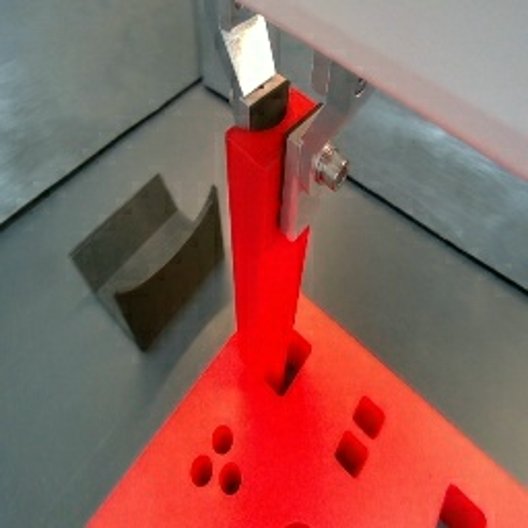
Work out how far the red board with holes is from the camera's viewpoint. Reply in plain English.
About 22.9 cm.

